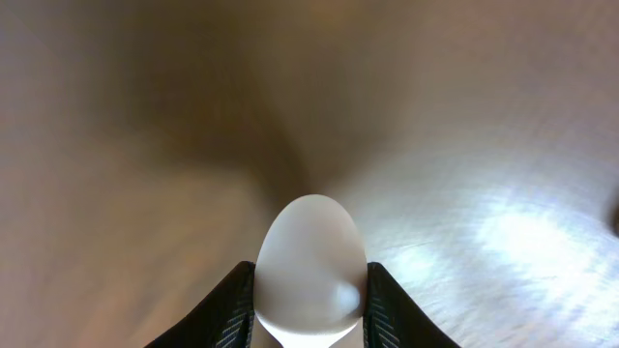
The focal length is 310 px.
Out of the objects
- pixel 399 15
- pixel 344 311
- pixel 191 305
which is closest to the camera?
pixel 344 311

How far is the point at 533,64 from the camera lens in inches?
4.23

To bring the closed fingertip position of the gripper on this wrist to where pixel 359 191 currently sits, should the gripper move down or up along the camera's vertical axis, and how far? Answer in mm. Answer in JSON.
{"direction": "up", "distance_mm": 27}

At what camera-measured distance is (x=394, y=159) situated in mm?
123

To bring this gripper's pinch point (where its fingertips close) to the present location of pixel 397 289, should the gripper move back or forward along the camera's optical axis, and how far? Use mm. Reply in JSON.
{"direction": "back", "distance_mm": 20}

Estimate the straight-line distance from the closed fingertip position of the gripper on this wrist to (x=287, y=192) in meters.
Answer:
0.046

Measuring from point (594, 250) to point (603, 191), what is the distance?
0.025 meters

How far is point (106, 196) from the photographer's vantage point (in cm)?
14.4

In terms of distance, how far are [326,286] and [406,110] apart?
7.1cm

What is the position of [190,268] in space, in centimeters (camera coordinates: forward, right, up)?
(14.9, -5.6, -4.6)

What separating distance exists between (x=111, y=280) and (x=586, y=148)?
0.706 ft

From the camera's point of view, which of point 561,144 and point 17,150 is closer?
point 561,144

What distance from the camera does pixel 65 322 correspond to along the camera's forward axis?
17.0 centimetres

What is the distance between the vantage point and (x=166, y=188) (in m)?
0.139

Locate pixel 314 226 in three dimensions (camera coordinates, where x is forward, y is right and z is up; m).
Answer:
(0.088, 0.002, -0.015)

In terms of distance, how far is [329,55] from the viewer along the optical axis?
115 millimetres

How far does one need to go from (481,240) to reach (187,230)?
0.127m

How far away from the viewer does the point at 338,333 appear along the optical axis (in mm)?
87

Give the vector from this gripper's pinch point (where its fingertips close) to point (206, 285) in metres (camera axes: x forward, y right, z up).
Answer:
(0.056, -0.048, -0.020)

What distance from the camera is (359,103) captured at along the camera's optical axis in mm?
118

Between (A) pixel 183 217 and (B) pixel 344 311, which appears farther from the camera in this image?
(A) pixel 183 217

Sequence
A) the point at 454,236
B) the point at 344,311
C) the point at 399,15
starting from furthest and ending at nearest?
1. the point at 454,236
2. the point at 399,15
3. the point at 344,311

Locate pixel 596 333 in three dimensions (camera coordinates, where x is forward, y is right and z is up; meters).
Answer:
(0.133, 0.123, -0.068)

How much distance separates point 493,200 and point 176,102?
0.132 m

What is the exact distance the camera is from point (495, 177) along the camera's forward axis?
0.120m

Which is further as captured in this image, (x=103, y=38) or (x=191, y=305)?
(x=191, y=305)

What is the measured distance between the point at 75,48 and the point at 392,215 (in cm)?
14.5
